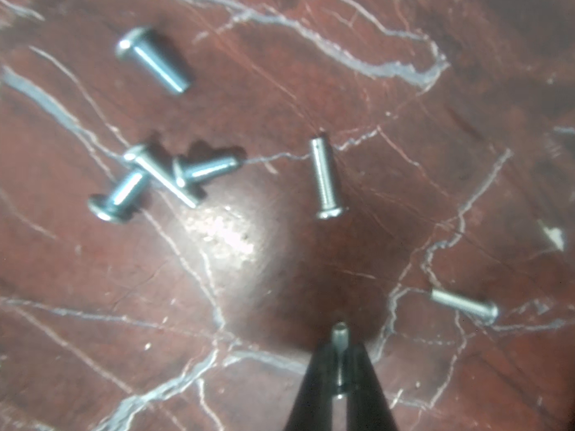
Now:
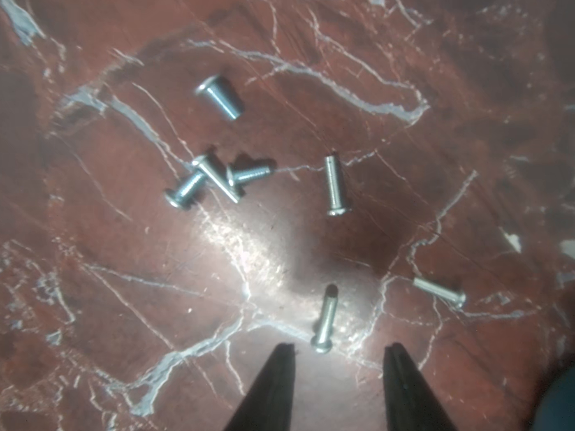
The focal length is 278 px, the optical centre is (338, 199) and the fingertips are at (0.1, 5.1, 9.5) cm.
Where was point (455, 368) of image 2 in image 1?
[482, 391]
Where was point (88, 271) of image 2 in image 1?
[6, 306]
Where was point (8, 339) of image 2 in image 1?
out of view
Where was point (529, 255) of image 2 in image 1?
[573, 252]
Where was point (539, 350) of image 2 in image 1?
out of view
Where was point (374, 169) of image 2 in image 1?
[377, 154]
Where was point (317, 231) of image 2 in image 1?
[305, 238]
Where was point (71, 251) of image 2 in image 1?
out of view
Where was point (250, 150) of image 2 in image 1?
[208, 136]
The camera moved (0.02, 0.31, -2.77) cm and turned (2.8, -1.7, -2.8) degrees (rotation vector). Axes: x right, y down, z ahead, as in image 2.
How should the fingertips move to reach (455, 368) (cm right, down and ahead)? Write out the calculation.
In image 1: (482, 391)
Lens distortion: small
Corrected for the turn = (482, 391) rotated by (-2.8, 1.7, 2.8) degrees = (488, 423)
Parallax in y = 423 − 368 = 55 px
Pixels from centre = 423 − 199 = 224 px
Depth = (focal length × move down − pixels from centre × move ahead) / parallax = (278 × 0.31 − 224 × (-2.77)) / 55 = (86.18 − (-620.48)) / 55 = 706.66 / 55 = 12.8 cm
Right of the camera ≈ 5.4 cm
Down from the camera ≈ 7.3 cm
From the fingertips = (right, down, depth) − fingertips = (5.4, 7.3, 12.8) − (0.1, 5.1, 9.5) = (5.3, 2.2, 3.3) cm
Between the fingers? no
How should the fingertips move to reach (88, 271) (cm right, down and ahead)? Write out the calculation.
In image 1: (6, 306)
Lens distortion: small
Corrected for the turn = (6, 306) rotated by (-2.8, 1.7, 2.8) degrees = (15, 302)
Parallax in x = 15 − 88 = -73 px
Pixels from centre = 15 − 338 = -323 px
Depth = (focal length × move right − pixels from centre × move ahead) / parallax = (278 × 0.02 − (-323) × (-2.77)) / (-73) = (5.56 − 894.71) / (-73) = -889.15 / (-73) = 12.2 cm
Right of the camera ≈ -11.0 cm
Down from the camera ≈ 3.0 cm
From the fingertips = (right, down, depth) − fingertips = (-11.0, 3.0, 12.2) − (0.1, 5.1, 9.5) = (-11.1, -2.1, 2.7) cm
Between the fingers? no
